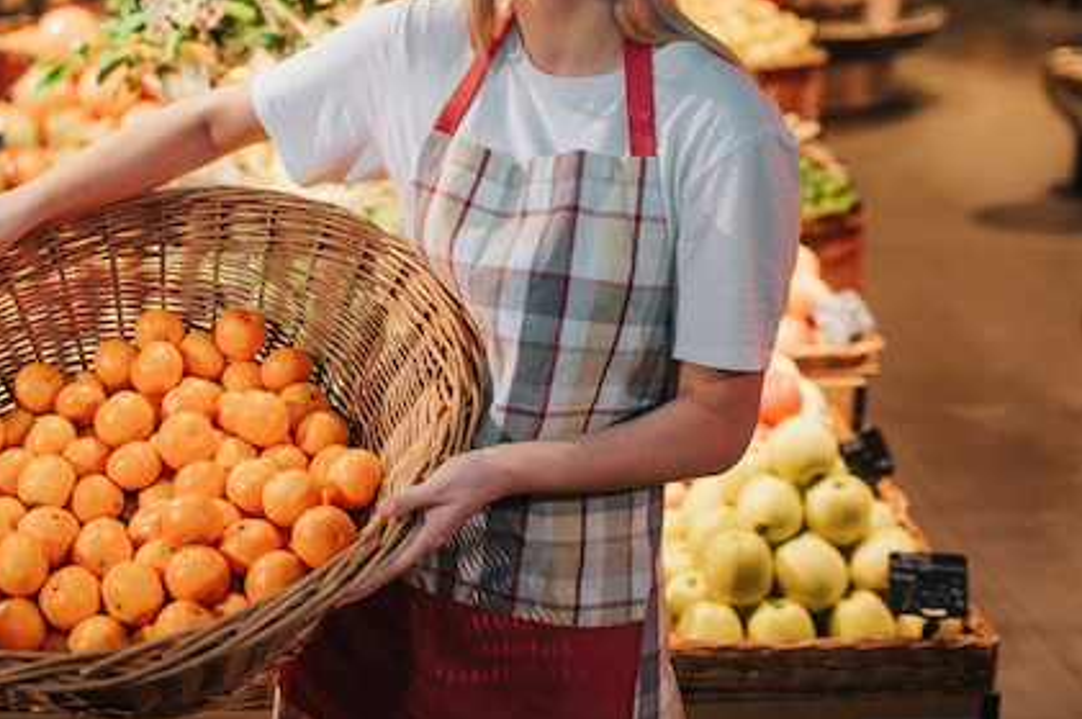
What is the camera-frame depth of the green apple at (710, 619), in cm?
247.7
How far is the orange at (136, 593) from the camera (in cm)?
162.7
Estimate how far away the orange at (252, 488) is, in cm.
176.2
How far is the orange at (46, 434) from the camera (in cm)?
187.9
